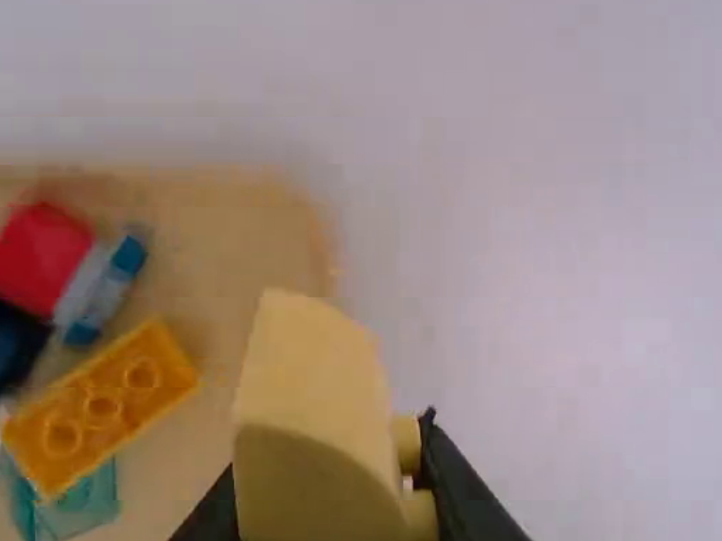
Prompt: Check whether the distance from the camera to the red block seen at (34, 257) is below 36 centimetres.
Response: Yes

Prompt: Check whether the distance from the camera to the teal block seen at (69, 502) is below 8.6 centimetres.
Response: No

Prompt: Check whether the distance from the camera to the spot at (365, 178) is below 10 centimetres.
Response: No

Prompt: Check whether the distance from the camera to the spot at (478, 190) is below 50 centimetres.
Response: Yes

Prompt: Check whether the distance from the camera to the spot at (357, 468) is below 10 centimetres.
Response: Yes

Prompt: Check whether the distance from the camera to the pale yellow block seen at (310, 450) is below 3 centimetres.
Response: No

